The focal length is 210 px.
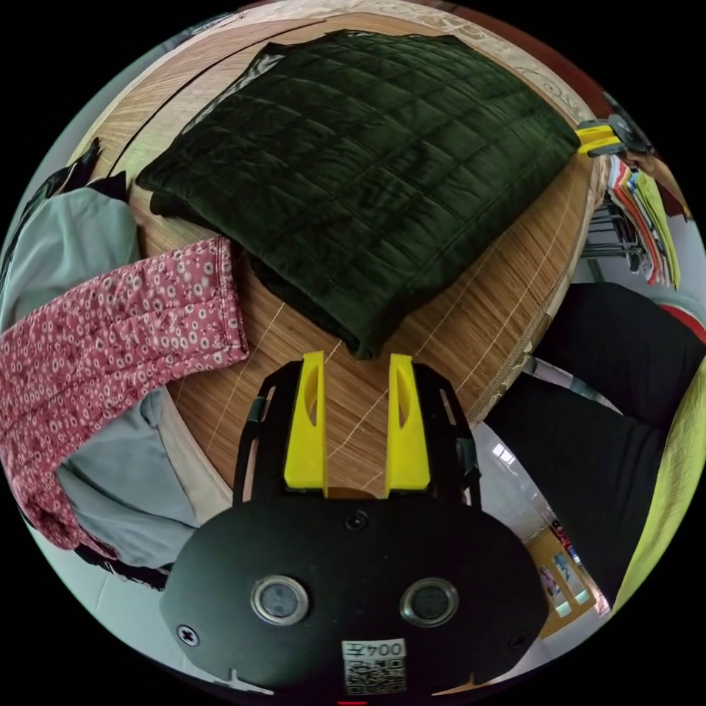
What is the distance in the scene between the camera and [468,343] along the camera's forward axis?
0.192 m

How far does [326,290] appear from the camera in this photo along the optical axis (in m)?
0.130

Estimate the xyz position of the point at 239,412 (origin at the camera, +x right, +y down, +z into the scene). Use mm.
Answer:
(-128, 58, 204)

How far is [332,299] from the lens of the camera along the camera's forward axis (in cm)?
13.1

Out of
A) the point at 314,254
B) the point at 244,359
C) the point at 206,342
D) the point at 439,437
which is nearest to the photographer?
the point at 439,437

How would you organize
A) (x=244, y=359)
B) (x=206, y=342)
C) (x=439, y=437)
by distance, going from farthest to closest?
1. (x=244, y=359)
2. (x=206, y=342)
3. (x=439, y=437)

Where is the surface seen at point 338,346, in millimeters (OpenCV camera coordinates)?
(-15, -12, 189)

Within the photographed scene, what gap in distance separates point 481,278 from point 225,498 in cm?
42.5

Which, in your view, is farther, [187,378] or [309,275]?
[187,378]

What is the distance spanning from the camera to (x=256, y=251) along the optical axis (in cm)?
12.0

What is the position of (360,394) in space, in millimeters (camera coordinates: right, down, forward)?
(5, 34, 201)

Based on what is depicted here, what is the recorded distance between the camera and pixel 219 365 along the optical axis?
6.74 inches

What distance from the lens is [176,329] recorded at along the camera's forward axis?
144 millimetres

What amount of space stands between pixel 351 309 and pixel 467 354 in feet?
0.442

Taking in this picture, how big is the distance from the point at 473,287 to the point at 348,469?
239 millimetres

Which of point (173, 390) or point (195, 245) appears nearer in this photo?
point (195, 245)

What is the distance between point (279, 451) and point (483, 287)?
219 millimetres

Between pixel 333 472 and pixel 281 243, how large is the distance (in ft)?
0.779

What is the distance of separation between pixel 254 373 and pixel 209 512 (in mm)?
259

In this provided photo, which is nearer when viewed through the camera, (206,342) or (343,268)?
(343,268)

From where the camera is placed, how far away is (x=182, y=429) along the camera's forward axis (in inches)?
7.83

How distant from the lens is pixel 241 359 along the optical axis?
0.616 feet

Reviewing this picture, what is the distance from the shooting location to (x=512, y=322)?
18.8 cm
